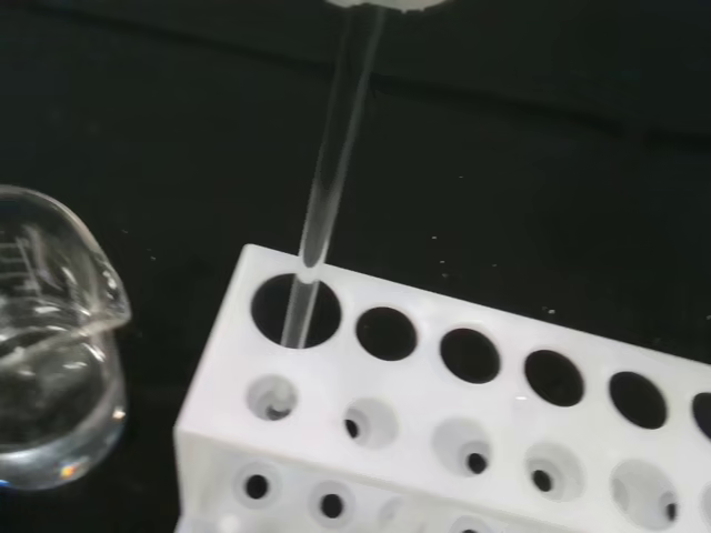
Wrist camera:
estimated depth of the spot at (18, 503) = 0.254 m
the rack @ (444, 412)–the spot at (69, 418) distance = 0.123 m
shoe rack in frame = No
the spot at (510, 71) depth = 0.466 m
